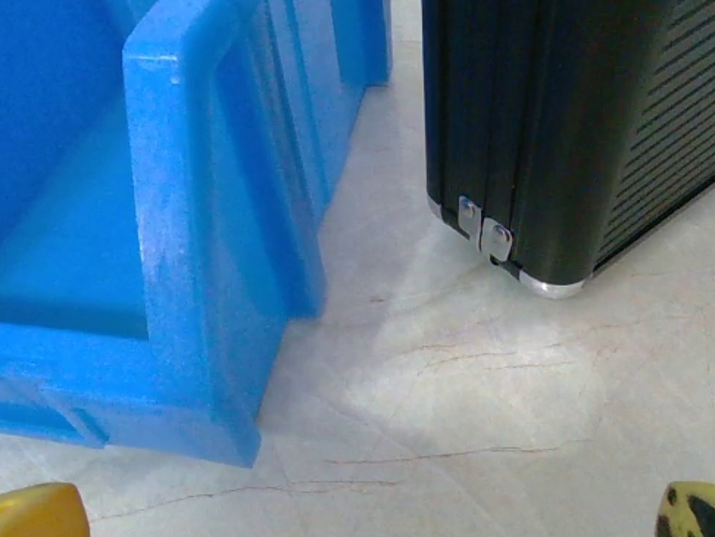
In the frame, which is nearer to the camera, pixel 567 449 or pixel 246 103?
pixel 246 103

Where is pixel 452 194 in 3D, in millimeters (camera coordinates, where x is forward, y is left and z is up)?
(185, -30, 23)

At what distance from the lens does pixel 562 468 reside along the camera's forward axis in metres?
0.15

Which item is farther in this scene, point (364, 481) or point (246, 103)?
point (364, 481)

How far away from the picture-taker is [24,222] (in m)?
0.24

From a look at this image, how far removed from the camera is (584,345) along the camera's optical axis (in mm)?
177

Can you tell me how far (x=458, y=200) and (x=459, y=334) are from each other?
4.3 cm

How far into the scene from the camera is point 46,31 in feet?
0.83

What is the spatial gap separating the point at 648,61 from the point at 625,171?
0.03 m

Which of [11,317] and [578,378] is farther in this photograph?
[11,317]

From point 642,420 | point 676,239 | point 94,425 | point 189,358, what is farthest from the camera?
point 676,239

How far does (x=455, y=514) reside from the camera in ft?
0.49

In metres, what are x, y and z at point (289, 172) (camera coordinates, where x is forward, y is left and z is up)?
(0.154, 0.018, 0.025)

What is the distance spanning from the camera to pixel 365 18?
255 mm

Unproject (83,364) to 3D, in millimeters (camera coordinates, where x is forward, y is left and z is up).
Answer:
(126, 60, -21)

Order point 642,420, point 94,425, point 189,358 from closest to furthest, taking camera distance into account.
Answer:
point 189,358 → point 94,425 → point 642,420

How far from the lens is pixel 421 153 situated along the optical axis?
24.5cm

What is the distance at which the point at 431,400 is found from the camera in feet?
0.56

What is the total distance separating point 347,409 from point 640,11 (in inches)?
4.87

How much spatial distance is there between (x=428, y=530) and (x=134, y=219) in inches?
6.49

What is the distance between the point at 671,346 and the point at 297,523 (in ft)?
0.40

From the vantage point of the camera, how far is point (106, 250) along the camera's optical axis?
225mm

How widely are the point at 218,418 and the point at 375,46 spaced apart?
0.20 m
